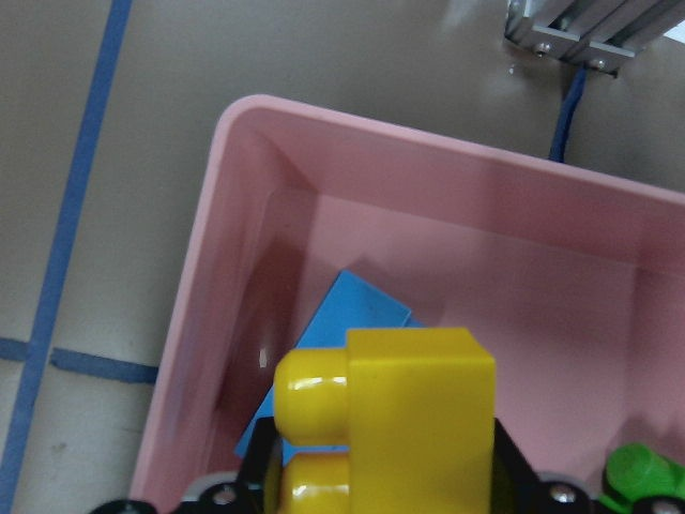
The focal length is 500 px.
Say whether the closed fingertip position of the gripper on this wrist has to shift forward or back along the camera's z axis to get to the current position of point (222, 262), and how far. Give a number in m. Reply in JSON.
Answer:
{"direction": "forward", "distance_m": 0.031}

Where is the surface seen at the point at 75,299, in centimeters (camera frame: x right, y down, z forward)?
(-13.6, 2.2, 24.8)

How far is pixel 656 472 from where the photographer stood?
0.793 feet

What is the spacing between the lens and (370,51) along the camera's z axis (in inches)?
10.39

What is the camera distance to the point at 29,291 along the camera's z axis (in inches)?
9.69

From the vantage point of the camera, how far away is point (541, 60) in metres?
0.272

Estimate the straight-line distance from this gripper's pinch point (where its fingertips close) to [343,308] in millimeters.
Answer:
74

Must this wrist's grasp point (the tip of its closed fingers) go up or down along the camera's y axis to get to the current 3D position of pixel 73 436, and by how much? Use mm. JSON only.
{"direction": "down", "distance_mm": 31}

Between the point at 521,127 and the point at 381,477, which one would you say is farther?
the point at 521,127

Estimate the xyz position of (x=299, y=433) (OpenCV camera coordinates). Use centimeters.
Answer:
(-1.3, 5.0, 13.9)

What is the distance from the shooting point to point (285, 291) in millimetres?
253

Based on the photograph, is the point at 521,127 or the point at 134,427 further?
the point at 521,127

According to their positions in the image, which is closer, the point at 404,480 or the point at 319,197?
the point at 404,480

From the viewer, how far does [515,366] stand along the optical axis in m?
0.265

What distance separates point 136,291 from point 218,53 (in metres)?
0.130

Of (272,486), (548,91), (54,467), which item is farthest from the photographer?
(548,91)

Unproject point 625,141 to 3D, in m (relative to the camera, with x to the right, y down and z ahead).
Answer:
(0.155, -0.064, 0.276)

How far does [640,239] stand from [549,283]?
57mm

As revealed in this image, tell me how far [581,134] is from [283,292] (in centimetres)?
18.5

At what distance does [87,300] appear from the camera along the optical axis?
24.8cm

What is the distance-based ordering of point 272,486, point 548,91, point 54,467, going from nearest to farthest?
point 272,486 < point 54,467 < point 548,91

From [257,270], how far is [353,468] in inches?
5.39

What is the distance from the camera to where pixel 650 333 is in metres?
0.272

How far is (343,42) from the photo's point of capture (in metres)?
0.263

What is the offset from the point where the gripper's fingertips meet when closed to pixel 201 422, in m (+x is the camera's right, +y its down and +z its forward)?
(-0.078, 0.017, 0.064)

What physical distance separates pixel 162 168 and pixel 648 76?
0.271m

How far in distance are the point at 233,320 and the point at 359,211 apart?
85mm
